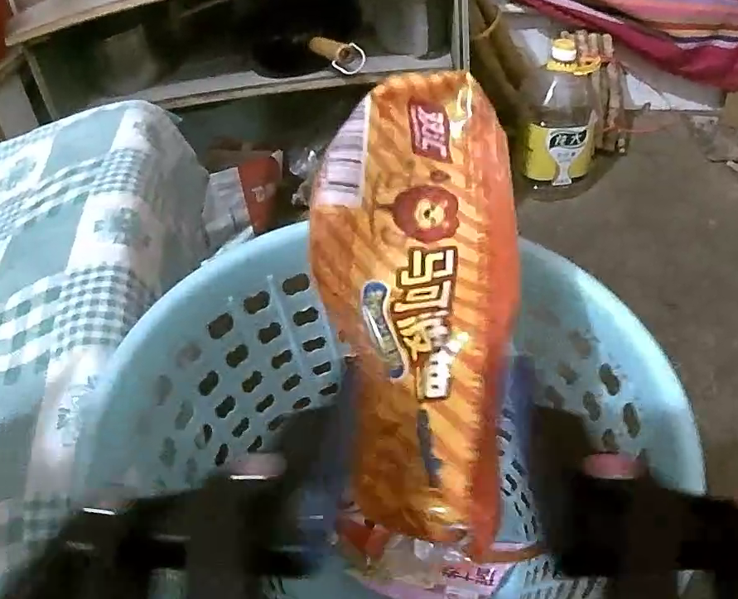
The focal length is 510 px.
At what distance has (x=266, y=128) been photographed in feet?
3.176

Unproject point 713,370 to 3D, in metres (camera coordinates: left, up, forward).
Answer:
(-0.564, -0.136, 0.703)

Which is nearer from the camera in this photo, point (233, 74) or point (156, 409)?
point (156, 409)

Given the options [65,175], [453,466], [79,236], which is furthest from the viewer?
[65,175]

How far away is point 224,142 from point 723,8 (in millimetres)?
1189

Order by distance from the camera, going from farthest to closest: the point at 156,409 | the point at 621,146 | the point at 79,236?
the point at 621,146 → the point at 79,236 → the point at 156,409

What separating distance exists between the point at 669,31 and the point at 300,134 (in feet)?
2.876

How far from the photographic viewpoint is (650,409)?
0.180 metres

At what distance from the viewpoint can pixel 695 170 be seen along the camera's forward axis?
1.028 m

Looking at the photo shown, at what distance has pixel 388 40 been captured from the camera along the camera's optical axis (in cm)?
73.6

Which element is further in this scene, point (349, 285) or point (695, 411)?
point (695, 411)

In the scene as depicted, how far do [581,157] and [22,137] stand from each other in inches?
37.46

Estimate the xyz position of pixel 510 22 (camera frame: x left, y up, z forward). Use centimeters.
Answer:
(-30.4, 60.9, 97.4)

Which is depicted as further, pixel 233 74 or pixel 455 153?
pixel 233 74

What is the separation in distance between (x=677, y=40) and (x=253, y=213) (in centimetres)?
104.1

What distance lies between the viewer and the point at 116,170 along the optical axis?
1.199ft

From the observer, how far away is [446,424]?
113 mm

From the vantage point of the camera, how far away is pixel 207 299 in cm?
24.1

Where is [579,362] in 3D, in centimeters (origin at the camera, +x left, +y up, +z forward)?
(-10.1, -3.3, 23.1)

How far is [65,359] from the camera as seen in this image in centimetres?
24.1

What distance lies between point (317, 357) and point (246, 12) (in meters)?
0.865

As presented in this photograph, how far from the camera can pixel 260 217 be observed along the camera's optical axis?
0.959 metres

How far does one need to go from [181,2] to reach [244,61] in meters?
0.174
